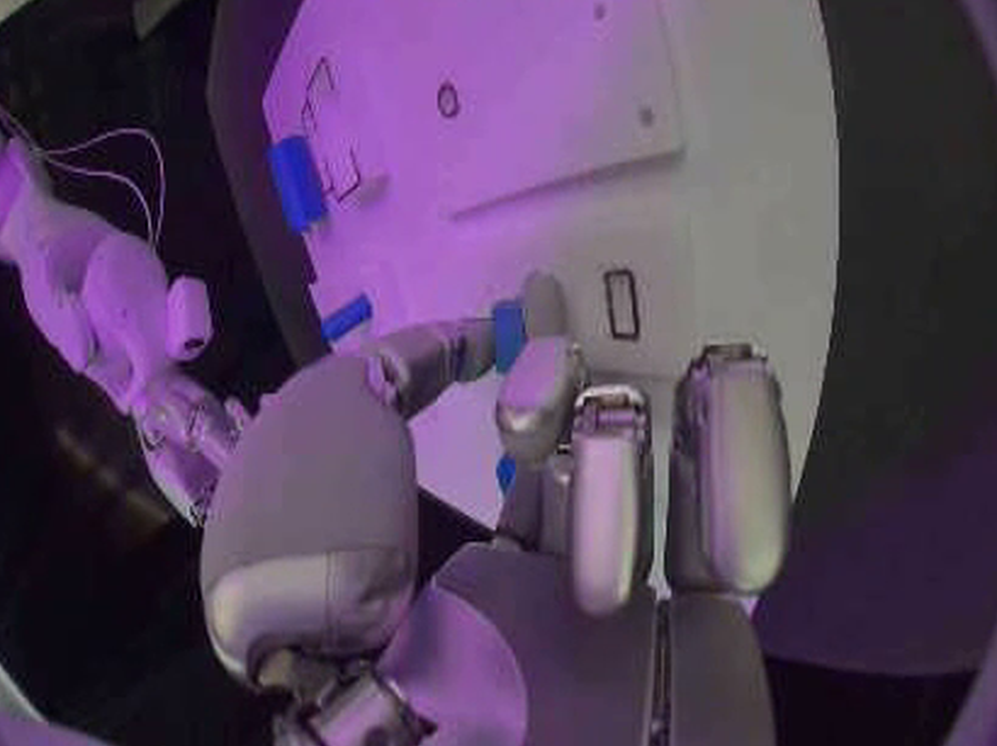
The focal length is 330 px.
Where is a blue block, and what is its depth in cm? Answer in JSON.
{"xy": [293, 164], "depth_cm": 22.1}
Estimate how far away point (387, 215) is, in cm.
20.1
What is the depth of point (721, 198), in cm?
8.5
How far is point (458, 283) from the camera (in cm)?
18.2
